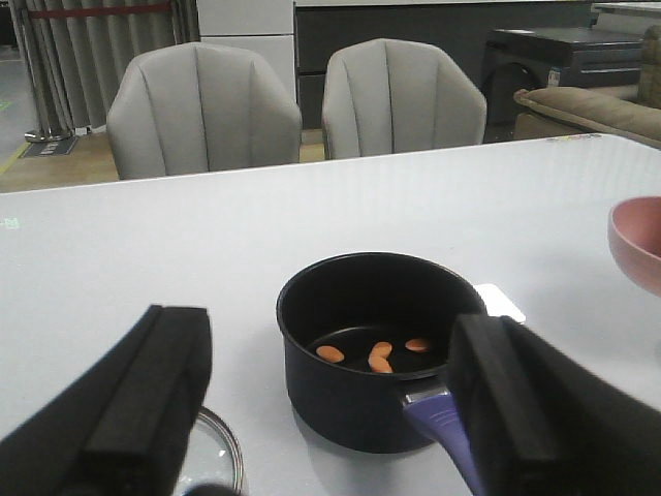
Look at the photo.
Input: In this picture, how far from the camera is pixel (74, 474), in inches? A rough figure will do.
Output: 3 inches.
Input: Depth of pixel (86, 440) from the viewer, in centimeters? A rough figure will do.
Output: 7 centimeters.
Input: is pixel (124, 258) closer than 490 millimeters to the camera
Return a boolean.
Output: False
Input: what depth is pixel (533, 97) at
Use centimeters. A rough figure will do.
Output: 195 centimeters.
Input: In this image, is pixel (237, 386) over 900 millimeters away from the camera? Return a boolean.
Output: False
